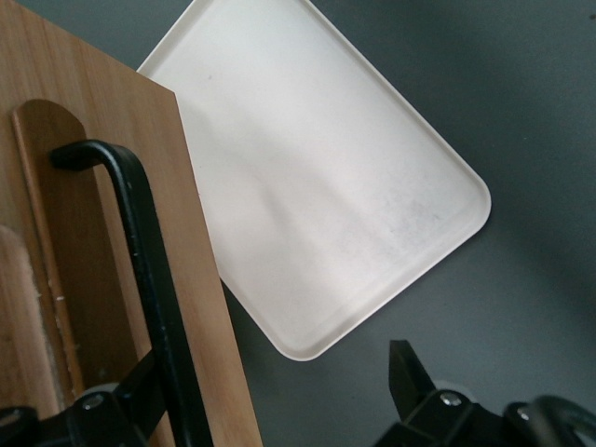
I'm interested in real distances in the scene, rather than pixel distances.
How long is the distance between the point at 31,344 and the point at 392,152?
32.0cm

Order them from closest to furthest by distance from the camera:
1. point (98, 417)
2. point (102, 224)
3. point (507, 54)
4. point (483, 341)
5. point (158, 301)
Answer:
point (98, 417) < point (158, 301) < point (102, 224) < point (507, 54) < point (483, 341)

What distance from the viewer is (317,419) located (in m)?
0.398

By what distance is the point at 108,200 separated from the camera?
6.13 inches

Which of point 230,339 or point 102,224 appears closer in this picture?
point 102,224

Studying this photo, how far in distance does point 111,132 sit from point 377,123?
0.842 feet

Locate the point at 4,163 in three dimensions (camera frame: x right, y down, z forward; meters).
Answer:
(-0.102, -0.021, 0.122)

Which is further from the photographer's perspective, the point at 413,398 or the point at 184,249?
the point at 184,249

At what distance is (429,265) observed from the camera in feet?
1.140

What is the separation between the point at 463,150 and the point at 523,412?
29.3cm

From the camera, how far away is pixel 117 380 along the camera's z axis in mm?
137

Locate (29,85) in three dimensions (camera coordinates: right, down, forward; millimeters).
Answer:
(-107, -54, 139)

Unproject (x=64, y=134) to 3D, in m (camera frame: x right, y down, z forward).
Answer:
(-0.096, -0.036, 0.143)

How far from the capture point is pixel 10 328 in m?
0.117

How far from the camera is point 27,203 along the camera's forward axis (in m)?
0.124

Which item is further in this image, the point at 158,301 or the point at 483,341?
the point at 483,341

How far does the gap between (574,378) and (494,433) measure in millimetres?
324

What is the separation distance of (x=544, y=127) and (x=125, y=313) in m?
0.360

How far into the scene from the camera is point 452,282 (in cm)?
35.0

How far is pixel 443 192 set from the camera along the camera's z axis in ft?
1.137

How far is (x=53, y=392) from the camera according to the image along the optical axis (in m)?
0.116

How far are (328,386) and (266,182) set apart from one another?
23.4 cm

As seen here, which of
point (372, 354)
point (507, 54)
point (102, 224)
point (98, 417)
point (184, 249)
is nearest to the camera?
point (98, 417)
